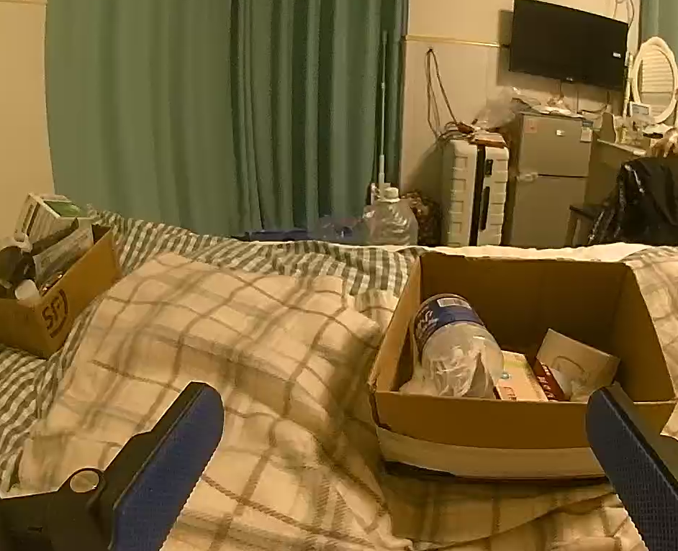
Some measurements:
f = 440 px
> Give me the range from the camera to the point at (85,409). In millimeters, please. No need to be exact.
approx. 309 mm
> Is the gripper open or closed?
It's open.
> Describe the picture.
A gripper is held over a bed with checked bedding and two cardboard boxes of assorted items, with green curtains, a suitcase, a small fridge and a wall-mounted TV behind.
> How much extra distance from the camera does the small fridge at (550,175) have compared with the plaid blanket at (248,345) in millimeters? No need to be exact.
approx. 1581 mm
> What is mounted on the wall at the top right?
A flat-screen TV.
